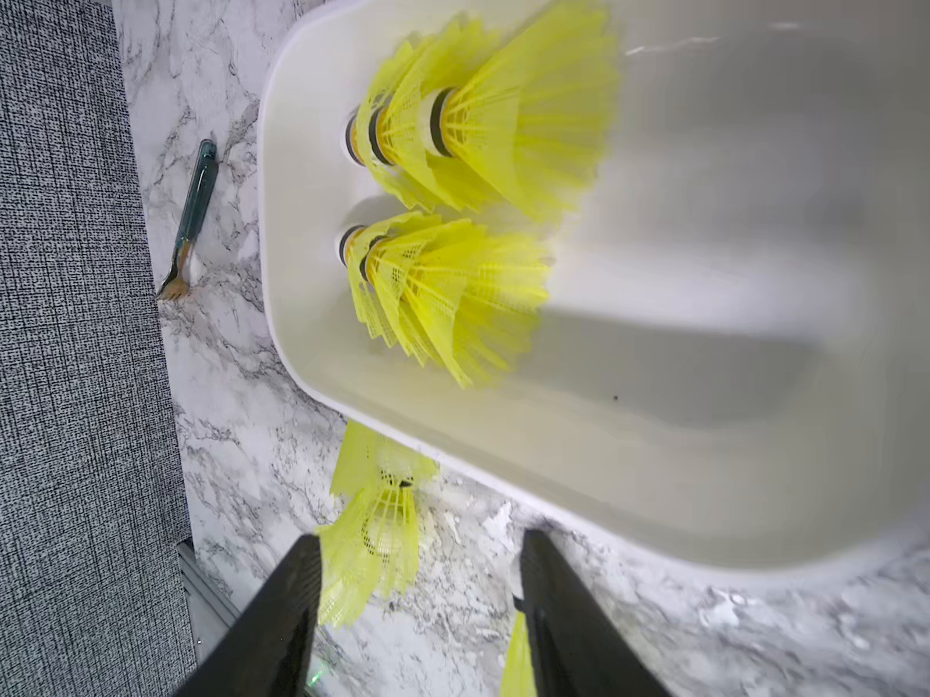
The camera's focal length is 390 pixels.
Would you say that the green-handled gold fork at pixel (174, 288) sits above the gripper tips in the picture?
yes
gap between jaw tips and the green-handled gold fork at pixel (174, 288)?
17.3 inches
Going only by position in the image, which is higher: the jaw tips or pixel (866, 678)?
the jaw tips
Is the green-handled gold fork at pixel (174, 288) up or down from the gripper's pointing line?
down
